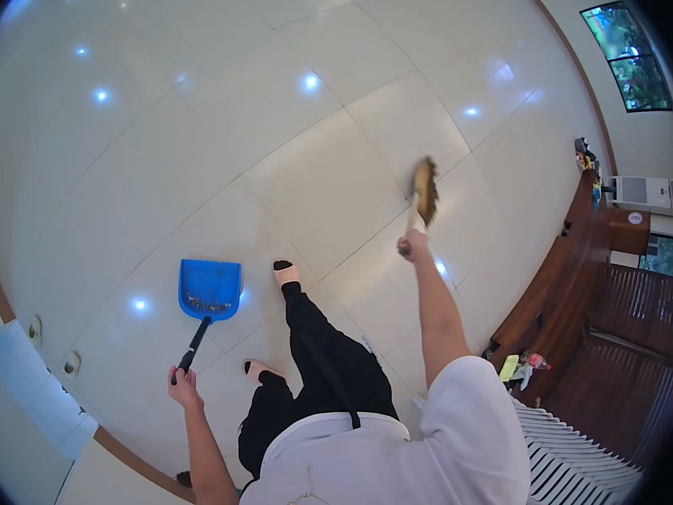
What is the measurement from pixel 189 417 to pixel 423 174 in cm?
136.2

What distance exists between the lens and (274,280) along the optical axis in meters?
1.13

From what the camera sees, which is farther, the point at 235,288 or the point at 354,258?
the point at 354,258

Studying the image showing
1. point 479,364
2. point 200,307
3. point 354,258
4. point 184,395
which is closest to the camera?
point 479,364

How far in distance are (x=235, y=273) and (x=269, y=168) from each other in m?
0.49

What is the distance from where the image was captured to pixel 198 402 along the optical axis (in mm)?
434

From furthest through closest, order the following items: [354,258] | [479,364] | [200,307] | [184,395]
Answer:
[354,258] → [200,307] → [184,395] → [479,364]

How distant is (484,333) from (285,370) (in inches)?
54.97

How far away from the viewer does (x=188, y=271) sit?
0.97 m

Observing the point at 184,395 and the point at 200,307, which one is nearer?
the point at 184,395

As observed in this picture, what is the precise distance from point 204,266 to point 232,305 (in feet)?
0.68

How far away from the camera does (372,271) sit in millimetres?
1264

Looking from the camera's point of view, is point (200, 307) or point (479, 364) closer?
point (479, 364)

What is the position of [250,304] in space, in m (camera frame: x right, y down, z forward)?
(-0.392, 0.240, 1.125)

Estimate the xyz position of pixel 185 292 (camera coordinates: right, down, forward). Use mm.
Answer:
(-646, 178, 964)

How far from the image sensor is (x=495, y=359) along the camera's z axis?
154.1 centimetres

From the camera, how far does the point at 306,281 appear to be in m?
1.19

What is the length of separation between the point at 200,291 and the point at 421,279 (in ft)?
2.94

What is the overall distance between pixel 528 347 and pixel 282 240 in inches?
77.63

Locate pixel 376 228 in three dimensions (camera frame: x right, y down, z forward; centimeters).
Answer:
(19.3, -11.2, 122.1)

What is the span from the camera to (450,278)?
144.5cm

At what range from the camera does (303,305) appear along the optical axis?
932mm

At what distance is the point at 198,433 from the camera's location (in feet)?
1.17
